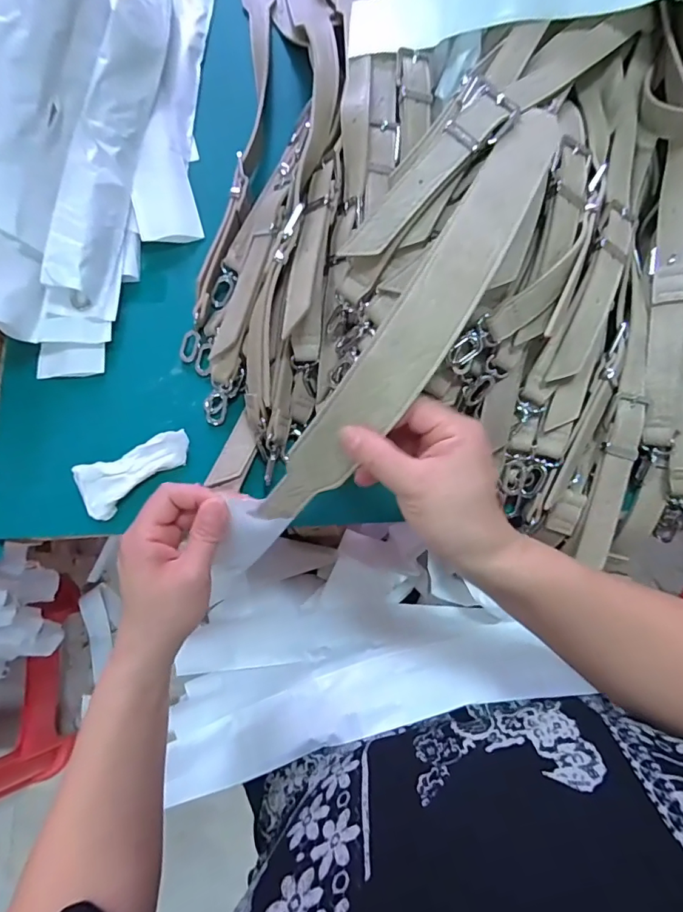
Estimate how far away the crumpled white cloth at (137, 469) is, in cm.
39.6
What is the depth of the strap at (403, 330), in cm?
30.4
